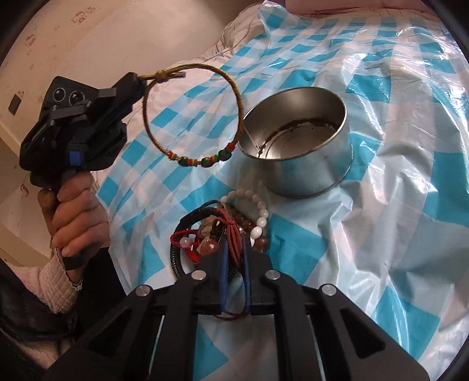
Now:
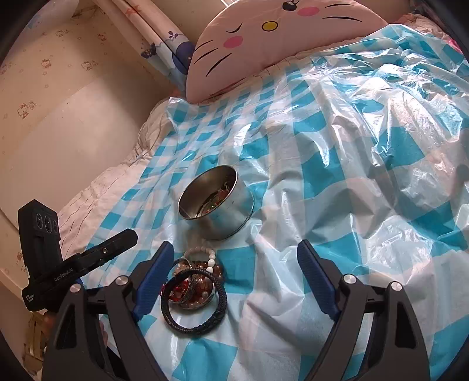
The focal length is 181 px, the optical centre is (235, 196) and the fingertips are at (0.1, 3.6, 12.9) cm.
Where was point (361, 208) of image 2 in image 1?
out of view
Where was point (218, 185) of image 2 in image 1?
[308, 114]
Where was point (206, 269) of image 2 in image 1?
[246, 237]
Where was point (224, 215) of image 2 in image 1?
[306, 167]
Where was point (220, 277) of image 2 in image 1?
[259, 255]
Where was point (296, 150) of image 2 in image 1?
[431, 125]
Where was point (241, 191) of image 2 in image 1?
[342, 140]
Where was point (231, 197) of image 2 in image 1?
[327, 148]
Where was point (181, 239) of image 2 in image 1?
[235, 167]
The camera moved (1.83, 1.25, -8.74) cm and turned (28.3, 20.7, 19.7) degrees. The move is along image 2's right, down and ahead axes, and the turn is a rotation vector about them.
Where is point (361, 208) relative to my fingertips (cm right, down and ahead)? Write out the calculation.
Same point in image 1: out of view, so can't triangulate
Depth ≈ 13.5 cm
Right of the camera ≈ 11.5 cm
Down from the camera ≈ 1.1 cm
Offset = (right, down, depth) − fingertips = (11.5, 1.1, 13.5) − (0.1, 3.6, 12.9) = (11.4, -2.5, 0.6) cm
If I closed now, would that point be between the fingertips? no
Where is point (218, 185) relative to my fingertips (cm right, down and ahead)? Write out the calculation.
Same point in image 1: (308, 114)
Lens distortion: too large to triangulate
Depth ≈ 28.6 cm
Right of the camera = (x − centre x) × depth ÷ focal length = (218 − 235) × 28.6 ÷ 181 = -2.7 cm
Down from the camera = (y − centre y) × depth ÷ focal length = (185 − 196) × 28.6 ÷ 181 = -1.7 cm
Offset = (right, down, depth) − fingertips = (-2.7, -1.7, 28.6) − (0.1, 3.6, 12.9) = (-2.8, -5.3, 15.7) cm
If I closed now, would that point be between the fingertips? no
